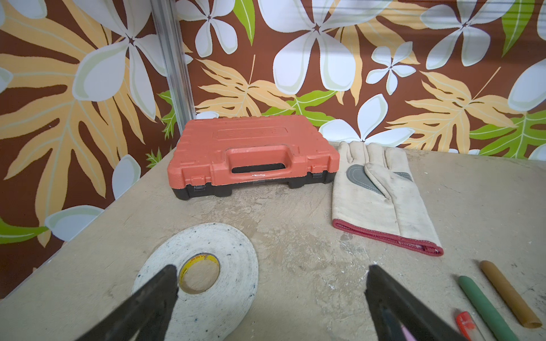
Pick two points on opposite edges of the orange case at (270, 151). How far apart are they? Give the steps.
Actual size ≈ 25.4 cm
Opposite edges: (170, 161), (332, 146)
Apparent size = √((332 - 170)² + (161 - 146)²) = 163 px
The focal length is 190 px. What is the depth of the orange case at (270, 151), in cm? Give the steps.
Distance = focal length · actual size / apparent size = 190 · 25.4 / 163 = 29.6 cm
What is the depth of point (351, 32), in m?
0.387
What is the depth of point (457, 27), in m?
0.359
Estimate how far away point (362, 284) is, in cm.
20.2
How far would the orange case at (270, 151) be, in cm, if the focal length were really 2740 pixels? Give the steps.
Distance = focal length · actual size / apparent size = 2740 · 25.4 / 163 = 427.0 cm
